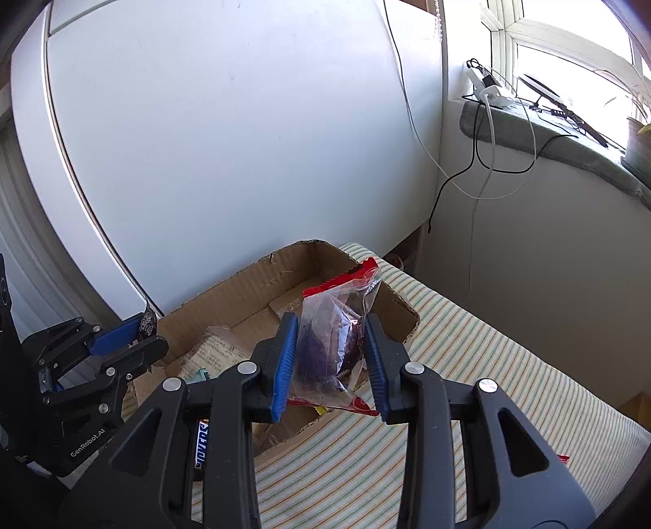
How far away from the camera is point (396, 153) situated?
40.3 cm

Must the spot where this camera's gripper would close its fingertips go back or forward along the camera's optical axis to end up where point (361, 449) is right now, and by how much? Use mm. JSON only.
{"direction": "forward", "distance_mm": 42}

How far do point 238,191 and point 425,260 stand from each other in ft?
1.890

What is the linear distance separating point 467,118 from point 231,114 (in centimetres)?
45.7

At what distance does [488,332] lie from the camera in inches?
9.36

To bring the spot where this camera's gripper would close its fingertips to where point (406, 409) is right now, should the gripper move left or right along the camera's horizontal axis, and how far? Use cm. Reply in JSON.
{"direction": "right", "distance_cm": 2.3}

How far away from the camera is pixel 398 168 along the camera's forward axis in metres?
0.425

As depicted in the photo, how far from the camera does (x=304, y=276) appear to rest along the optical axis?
319 mm

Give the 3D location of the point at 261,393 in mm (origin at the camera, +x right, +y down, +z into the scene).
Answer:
(-21, 44, 70)

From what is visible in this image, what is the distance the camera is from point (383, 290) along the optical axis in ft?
0.781

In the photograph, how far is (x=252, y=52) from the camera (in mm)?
177

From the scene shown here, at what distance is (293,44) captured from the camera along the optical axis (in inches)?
7.74

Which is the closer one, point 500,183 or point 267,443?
point 267,443

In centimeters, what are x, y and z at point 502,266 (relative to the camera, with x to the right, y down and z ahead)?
(40.7, 2.1, 47.9)

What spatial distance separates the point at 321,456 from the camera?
16.9cm

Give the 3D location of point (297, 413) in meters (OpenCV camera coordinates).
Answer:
(-0.027, 0.146, 0.200)

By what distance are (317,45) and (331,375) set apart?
316mm

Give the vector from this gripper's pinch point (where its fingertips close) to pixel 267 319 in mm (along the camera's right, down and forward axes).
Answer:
(-71, 37, 156)

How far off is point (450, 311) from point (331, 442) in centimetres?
19.5

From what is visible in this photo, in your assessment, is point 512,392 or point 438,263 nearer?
point 512,392

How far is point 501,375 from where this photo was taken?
19.5 centimetres

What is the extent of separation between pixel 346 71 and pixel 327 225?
22.2 centimetres

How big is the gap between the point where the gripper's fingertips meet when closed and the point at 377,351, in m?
0.045

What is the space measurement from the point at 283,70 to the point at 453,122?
0.405 metres

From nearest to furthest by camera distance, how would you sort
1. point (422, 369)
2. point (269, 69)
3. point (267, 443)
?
point (422, 369)
point (267, 443)
point (269, 69)

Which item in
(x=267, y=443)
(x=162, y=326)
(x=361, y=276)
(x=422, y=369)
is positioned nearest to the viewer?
(x=422, y=369)

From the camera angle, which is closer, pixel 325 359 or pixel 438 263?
pixel 325 359
